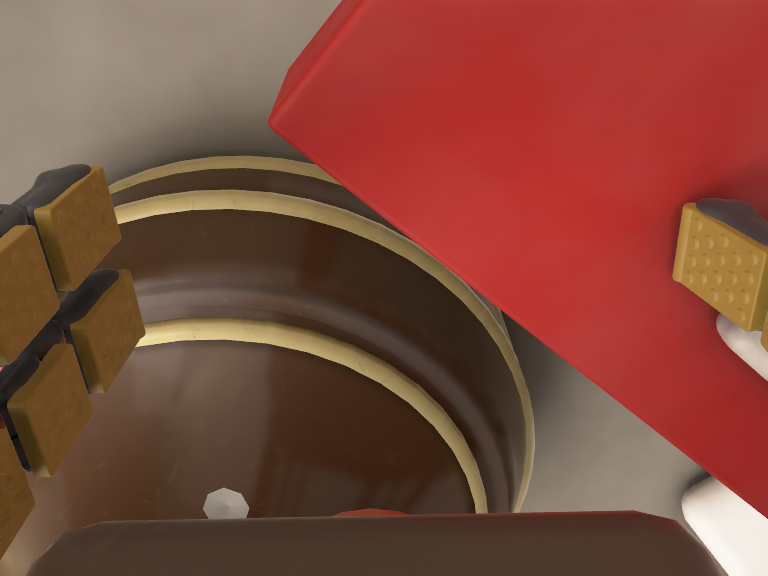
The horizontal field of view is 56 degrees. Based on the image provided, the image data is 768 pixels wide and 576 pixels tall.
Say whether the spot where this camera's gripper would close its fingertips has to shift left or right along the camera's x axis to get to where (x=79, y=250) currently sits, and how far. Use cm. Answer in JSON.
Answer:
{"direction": "left", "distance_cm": 6.8}

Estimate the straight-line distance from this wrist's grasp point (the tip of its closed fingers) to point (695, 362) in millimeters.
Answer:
78

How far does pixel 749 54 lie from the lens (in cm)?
14.3

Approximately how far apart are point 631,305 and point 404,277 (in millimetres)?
403

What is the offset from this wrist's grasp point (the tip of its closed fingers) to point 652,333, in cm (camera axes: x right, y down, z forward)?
(5.9, 2.2, 0.6)

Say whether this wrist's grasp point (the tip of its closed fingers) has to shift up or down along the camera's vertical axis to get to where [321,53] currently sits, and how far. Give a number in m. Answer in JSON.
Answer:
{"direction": "up", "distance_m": 0.035}

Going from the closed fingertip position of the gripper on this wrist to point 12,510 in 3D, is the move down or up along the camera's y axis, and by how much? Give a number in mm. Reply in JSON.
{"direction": "down", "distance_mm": 49}

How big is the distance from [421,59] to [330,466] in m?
0.40

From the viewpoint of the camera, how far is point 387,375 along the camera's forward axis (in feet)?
1.72

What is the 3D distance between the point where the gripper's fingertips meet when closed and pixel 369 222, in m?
0.42

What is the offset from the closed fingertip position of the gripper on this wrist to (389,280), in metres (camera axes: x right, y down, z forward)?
(-0.001, 0.005, 0.392)

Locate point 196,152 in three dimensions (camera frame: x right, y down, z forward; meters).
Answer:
(-0.171, -0.124, 0.661)

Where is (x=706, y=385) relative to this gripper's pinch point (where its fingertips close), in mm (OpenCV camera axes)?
(76, 36, 14)

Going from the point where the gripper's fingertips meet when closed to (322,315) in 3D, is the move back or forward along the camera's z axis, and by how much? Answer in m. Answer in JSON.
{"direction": "forward", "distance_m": 0.350}

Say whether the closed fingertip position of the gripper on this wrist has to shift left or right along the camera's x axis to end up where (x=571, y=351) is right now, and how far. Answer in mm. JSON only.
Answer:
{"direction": "right", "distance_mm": 40}

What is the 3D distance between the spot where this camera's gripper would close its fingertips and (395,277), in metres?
0.40

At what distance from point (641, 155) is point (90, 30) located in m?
0.58

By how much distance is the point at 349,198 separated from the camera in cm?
61.8

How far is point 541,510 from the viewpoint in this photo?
0.89 m

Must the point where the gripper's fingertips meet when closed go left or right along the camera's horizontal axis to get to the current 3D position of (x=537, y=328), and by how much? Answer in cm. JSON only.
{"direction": "right", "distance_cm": 3.1}
